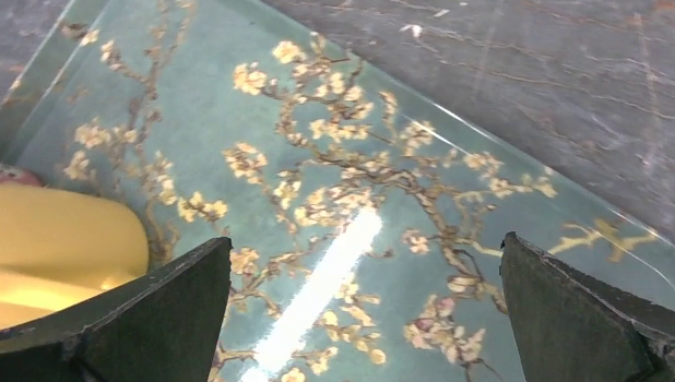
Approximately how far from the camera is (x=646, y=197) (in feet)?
0.706

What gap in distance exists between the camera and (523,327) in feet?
0.404

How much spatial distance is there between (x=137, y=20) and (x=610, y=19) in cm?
30.8

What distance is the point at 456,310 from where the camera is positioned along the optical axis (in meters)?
0.231

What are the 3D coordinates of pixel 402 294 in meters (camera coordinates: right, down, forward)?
(0.034, 0.053, 0.241)

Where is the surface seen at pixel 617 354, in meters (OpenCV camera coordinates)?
(0.047, 0.028, 0.076)

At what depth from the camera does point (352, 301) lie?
24.9 cm

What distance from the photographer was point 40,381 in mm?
66

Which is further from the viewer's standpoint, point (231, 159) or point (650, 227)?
point (231, 159)

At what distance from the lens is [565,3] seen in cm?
24.7

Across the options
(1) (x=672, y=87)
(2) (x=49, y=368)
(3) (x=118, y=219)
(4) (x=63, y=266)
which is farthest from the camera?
(3) (x=118, y=219)

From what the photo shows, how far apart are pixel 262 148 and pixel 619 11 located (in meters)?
0.211

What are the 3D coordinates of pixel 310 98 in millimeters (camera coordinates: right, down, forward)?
(-15, -55, 284)

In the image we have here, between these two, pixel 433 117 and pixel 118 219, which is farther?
pixel 118 219

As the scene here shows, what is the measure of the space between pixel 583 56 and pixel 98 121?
12.28 inches

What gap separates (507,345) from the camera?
8.64 inches

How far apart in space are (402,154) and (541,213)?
78mm

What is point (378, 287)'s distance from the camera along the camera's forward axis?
0.246m

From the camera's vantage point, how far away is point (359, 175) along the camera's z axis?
10.36 inches

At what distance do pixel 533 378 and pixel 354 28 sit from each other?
23.0cm

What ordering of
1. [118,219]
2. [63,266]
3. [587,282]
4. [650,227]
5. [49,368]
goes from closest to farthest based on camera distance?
[49,368] → [587,282] → [650,227] → [63,266] → [118,219]

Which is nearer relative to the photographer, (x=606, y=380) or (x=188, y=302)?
(x=606, y=380)

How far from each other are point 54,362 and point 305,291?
0.195 meters
